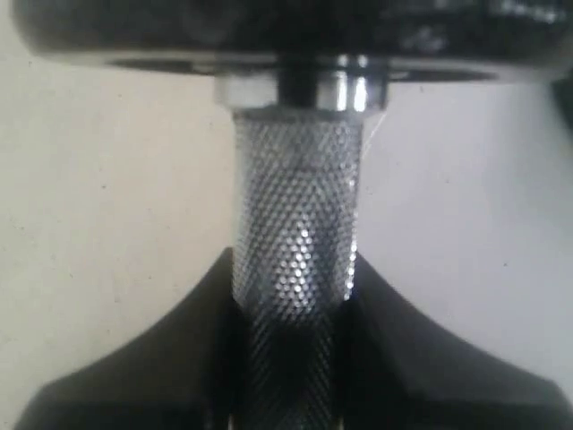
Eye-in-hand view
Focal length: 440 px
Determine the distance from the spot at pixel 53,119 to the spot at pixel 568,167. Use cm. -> 20.8 cm.
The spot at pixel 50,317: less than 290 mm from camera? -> Yes.
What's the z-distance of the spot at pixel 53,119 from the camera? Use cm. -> 18.8 cm.
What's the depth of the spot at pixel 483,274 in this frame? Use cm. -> 16.7 cm.
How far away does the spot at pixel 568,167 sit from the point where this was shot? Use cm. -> 16.9 cm.
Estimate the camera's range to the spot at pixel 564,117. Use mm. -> 164 mm.
